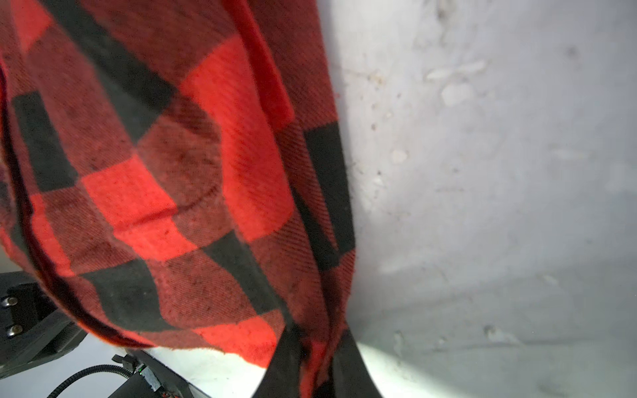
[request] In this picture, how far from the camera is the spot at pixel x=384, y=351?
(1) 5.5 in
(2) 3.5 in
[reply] 2
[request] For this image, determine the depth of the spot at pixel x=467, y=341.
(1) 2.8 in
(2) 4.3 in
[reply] 1
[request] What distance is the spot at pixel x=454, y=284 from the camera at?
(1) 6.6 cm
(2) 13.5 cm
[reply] 1
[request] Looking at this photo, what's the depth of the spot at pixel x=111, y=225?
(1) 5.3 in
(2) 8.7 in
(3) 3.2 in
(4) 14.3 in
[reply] 3
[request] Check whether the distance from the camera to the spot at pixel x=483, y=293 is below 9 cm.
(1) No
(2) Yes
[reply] 2
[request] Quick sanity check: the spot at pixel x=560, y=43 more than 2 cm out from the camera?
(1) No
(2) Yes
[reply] 2
